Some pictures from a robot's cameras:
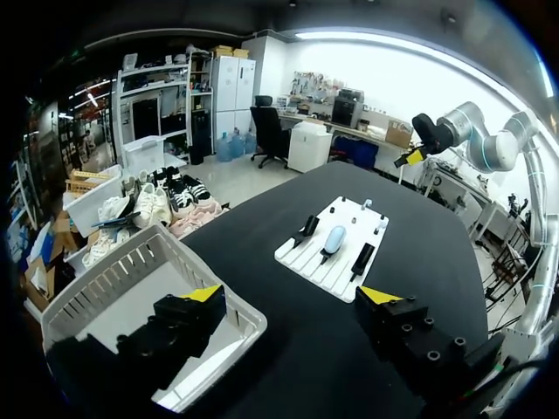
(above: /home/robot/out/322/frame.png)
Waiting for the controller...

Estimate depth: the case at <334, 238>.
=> 1.0 feet
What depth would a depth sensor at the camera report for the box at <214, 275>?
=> 0.6 feet
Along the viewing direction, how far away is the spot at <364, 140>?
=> 8.7 feet
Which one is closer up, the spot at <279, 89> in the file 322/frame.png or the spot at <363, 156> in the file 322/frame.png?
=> the spot at <363, 156> in the file 322/frame.png
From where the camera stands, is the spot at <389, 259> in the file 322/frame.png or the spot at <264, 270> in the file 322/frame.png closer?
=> the spot at <264, 270> in the file 322/frame.png
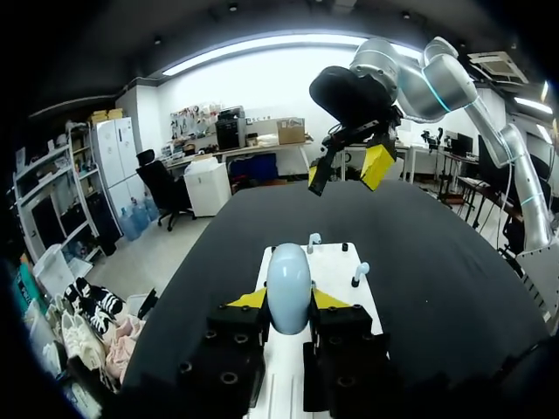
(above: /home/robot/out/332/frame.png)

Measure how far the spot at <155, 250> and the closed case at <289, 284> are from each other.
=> 7.4 feet
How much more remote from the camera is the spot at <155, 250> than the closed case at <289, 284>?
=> 5.3 feet
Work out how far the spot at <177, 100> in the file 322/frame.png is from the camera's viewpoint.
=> 7.3 feet
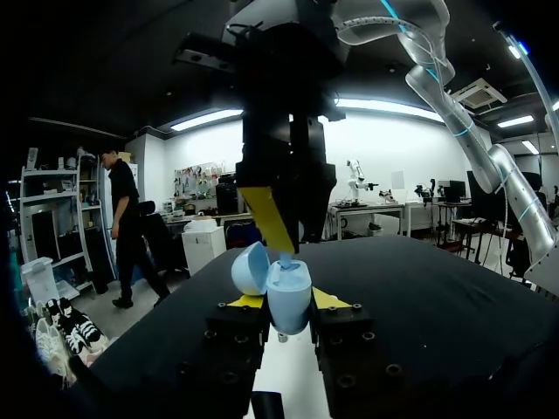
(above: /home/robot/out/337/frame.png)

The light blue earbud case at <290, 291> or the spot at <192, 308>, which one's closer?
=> the light blue earbud case at <290, 291>
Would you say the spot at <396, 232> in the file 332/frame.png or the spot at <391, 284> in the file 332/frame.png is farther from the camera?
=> the spot at <396, 232> in the file 332/frame.png
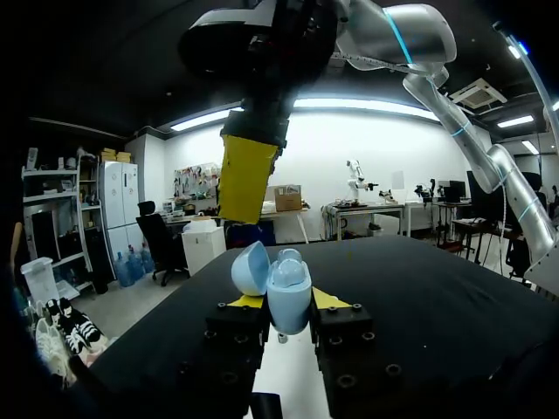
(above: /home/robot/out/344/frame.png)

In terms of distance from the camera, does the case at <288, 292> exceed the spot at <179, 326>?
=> no
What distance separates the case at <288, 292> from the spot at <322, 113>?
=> 11.2 feet
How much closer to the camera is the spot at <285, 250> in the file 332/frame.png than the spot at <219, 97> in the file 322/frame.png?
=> 7.7 feet
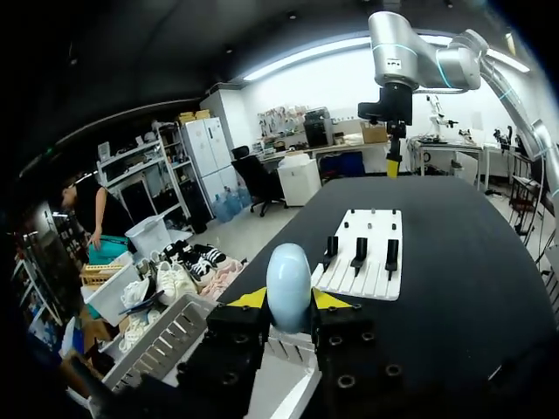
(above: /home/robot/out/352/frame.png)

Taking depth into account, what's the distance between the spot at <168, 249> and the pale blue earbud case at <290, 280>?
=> 3.7 feet
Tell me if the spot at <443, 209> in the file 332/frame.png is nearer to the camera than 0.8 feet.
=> no
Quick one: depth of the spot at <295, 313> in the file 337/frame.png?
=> 0.3 feet
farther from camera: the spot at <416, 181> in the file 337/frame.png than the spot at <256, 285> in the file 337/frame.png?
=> yes
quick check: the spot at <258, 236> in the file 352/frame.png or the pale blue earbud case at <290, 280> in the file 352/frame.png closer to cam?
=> the pale blue earbud case at <290, 280> in the file 352/frame.png
